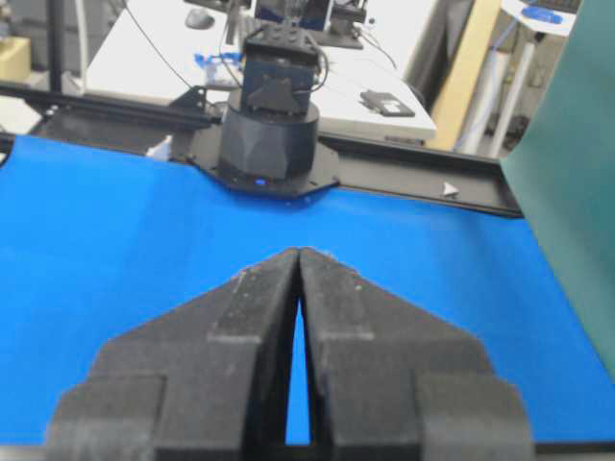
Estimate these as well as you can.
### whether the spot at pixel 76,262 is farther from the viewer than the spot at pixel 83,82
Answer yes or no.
no

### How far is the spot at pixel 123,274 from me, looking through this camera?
0.600 m.

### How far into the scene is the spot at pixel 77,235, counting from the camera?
Maybe 0.641 m.

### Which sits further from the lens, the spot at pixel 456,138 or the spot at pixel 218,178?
The spot at pixel 456,138, I'd say.

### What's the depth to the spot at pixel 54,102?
I'd say 0.911 m.

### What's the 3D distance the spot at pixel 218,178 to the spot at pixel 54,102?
It comes to 0.319 m.

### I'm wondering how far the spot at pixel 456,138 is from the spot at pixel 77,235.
Approximately 1.797 m.

